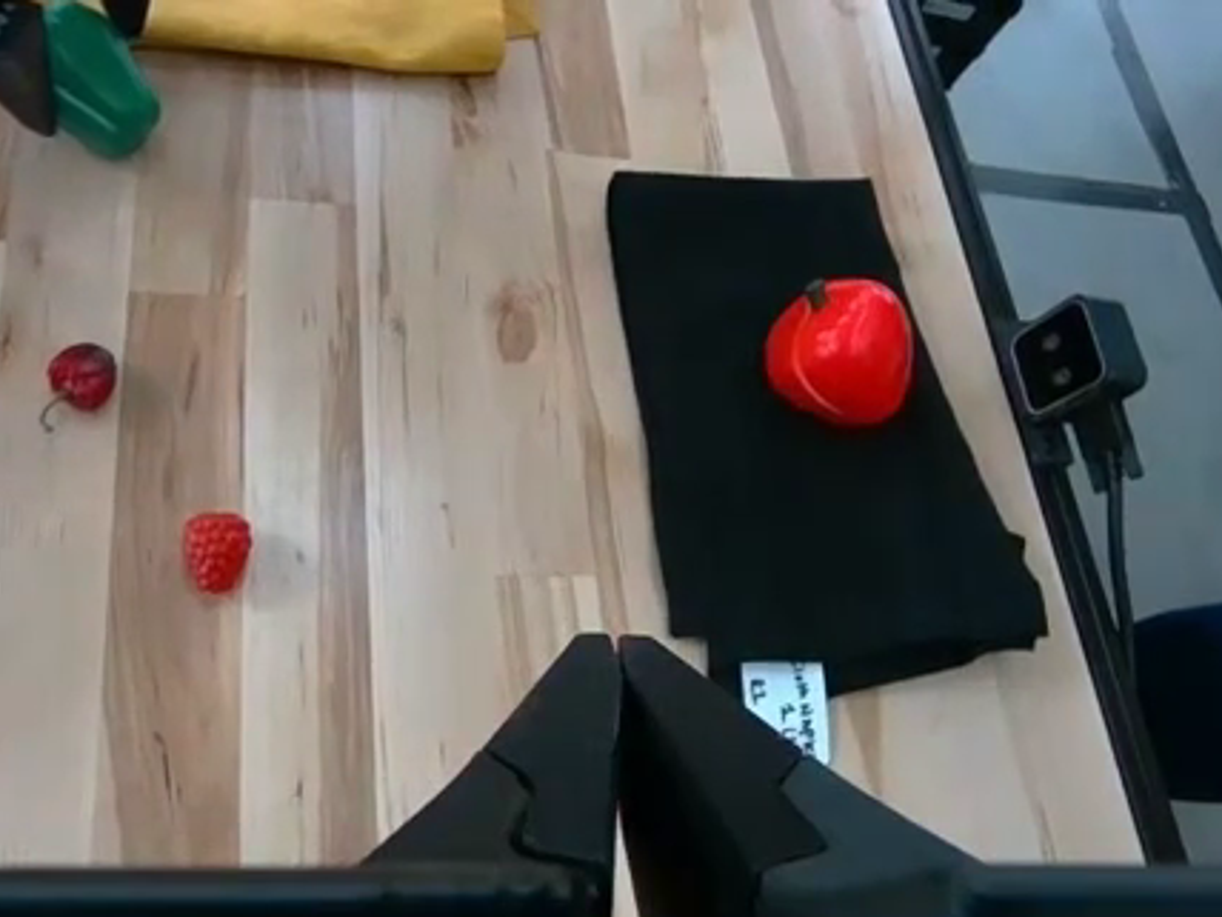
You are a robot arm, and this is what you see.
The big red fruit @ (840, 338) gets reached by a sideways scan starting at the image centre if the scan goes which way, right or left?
right
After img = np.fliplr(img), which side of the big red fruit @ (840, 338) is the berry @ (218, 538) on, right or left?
right
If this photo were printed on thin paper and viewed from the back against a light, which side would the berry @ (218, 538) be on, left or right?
right
